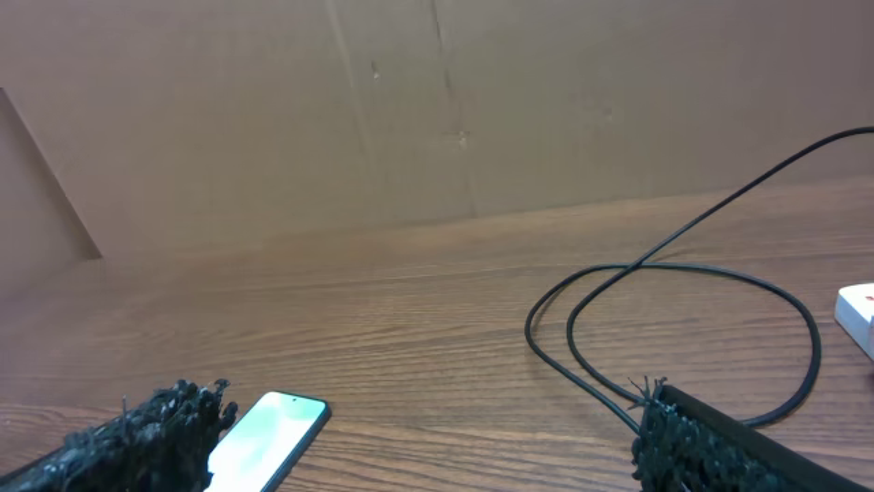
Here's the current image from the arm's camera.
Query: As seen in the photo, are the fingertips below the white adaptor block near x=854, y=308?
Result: Yes.
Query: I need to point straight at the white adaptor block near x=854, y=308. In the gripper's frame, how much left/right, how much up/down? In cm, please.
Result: Right by 28.4 cm and down by 9.2 cm.
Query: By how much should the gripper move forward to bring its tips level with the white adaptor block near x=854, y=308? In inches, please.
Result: 7.2 in.
